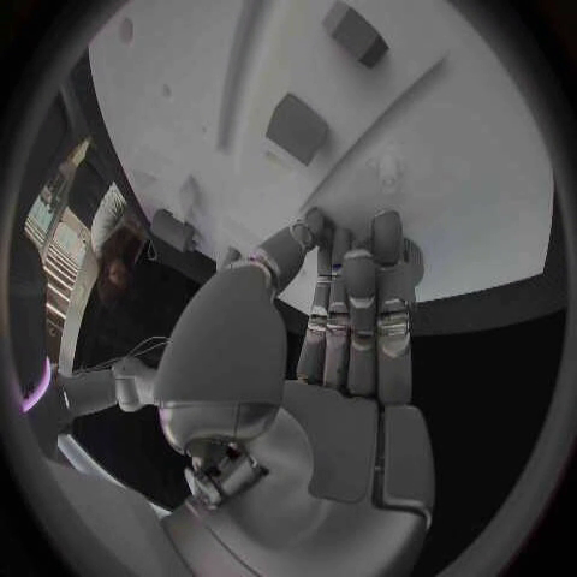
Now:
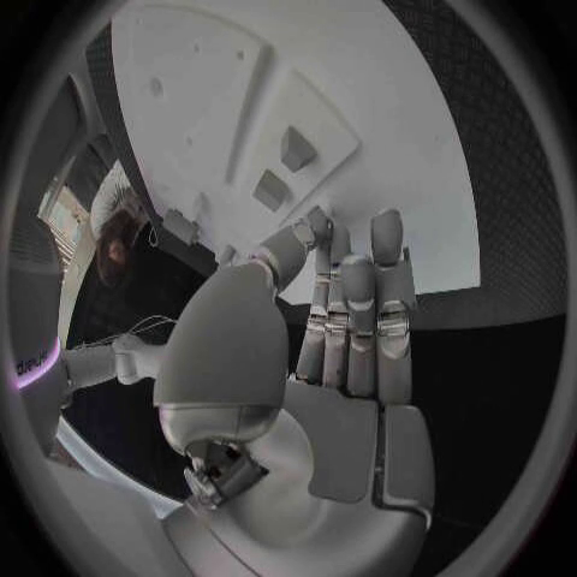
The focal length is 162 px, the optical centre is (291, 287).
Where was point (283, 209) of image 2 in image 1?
[312, 178]
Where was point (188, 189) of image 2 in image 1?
[174, 176]
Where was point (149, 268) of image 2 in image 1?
[150, 284]
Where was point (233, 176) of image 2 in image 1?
[233, 138]
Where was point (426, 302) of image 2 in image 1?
[477, 300]
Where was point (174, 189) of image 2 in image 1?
[159, 180]
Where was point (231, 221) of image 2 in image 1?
[232, 214]
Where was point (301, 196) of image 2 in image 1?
[345, 149]
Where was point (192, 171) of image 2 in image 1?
[177, 146]
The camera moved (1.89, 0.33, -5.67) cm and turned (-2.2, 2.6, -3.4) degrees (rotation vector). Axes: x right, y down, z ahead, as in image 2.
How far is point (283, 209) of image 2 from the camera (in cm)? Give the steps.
In image 1: (312, 178)
Lens distortion: too large to triangulate
Estimated depth ~ 14.1 cm
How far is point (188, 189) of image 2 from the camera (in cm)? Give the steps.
In image 1: (174, 176)
Lens distortion: too large to triangulate
Estimated depth ~ 16.4 cm
